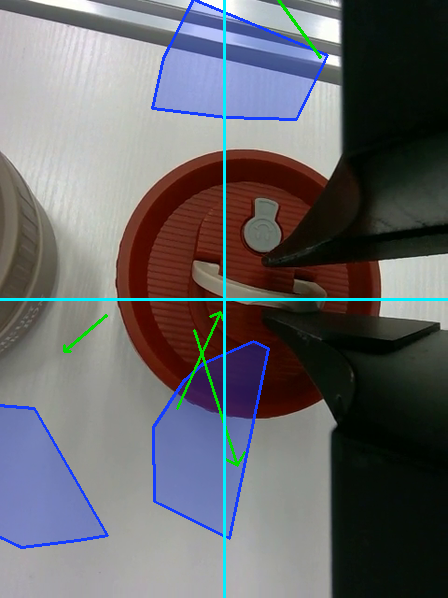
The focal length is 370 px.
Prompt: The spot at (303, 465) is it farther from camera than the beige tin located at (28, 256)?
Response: yep

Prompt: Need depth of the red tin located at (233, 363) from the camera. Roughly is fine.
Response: In camera coordinates, the red tin located at (233, 363) has a depth of 150 mm.

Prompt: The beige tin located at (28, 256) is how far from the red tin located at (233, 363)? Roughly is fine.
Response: The actual distance between the red tin located at (233, 363) and the beige tin located at (28, 256) is close to 93 mm.

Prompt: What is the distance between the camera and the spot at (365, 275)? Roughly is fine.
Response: The range from the camera to the spot at (365, 275) is 162 mm.

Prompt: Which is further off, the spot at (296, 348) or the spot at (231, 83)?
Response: Of the spot at (296, 348) and the spot at (231, 83), the more remote from the camera is the spot at (231, 83).

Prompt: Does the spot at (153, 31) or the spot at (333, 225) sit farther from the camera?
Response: Measured from the camera, the farther of the spot at (153, 31) and the spot at (333, 225) is the spot at (153, 31).

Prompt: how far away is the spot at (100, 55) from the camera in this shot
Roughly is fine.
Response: In camera coordinates, the spot at (100, 55) has a depth of 223 mm.

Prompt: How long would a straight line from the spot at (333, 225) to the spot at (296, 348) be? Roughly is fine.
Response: The estimated distance from the spot at (296, 348) to the spot at (333, 225) is 41 mm.

